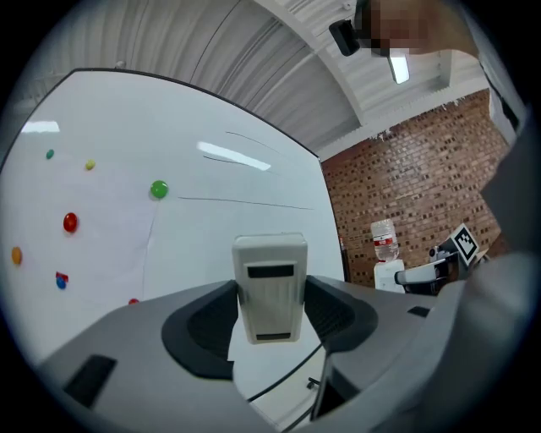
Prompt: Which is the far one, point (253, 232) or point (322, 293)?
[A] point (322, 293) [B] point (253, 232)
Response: [B] point (253, 232)

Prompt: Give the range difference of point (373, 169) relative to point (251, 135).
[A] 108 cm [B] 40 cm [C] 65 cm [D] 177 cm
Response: [A] 108 cm

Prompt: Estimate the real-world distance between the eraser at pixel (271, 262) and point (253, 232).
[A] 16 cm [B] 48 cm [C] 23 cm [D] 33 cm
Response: [C] 23 cm

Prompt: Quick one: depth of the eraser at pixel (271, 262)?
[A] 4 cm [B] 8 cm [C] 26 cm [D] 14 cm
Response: [B] 8 cm

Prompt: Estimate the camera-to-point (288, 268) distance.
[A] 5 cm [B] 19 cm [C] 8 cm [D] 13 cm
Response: [C] 8 cm

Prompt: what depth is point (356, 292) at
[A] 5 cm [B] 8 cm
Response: [A] 5 cm

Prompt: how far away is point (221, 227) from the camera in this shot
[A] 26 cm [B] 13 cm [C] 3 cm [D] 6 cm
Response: [A] 26 cm

